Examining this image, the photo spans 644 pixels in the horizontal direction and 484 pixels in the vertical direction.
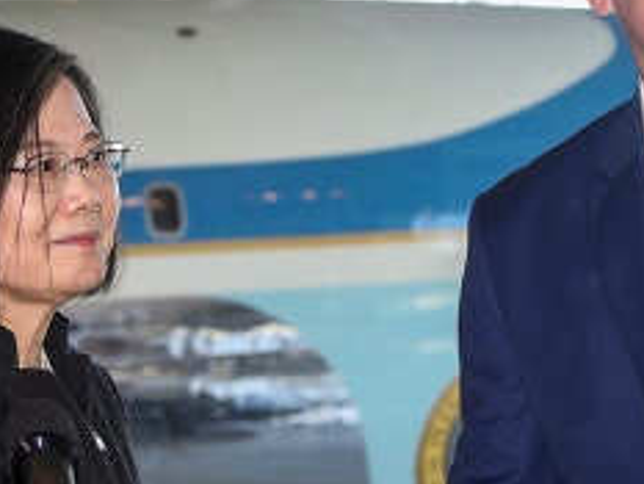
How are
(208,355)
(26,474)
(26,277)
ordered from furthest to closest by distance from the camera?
(208,355) > (26,277) > (26,474)

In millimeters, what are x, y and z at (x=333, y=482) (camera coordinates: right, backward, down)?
(41, -8777, 877)

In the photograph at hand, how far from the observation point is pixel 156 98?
351 inches

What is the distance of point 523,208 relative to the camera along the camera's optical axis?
115 inches

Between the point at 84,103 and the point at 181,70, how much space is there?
21.1ft

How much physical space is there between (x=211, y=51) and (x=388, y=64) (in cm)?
69

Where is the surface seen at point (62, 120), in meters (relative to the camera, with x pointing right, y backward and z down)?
(-0.27, -2.53, -0.13)

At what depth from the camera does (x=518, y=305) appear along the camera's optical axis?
284 centimetres

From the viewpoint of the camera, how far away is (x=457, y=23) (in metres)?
9.51

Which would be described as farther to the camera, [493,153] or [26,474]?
[493,153]

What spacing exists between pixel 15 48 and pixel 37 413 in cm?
67

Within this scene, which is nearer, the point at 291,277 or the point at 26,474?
the point at 26,474

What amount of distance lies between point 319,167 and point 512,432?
240 inches

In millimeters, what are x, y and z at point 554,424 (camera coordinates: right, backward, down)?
(267, -2765, 210)

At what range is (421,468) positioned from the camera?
8.87 metres

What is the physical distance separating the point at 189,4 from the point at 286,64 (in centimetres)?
56

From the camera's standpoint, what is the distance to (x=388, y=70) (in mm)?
9208

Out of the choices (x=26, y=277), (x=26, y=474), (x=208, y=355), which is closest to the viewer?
(x=26, y=474)

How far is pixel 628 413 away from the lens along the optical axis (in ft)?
8.81

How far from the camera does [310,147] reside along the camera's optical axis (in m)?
8.91

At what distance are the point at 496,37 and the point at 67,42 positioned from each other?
166 cm

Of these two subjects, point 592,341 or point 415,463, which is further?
point 415,463

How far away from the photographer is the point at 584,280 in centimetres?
278
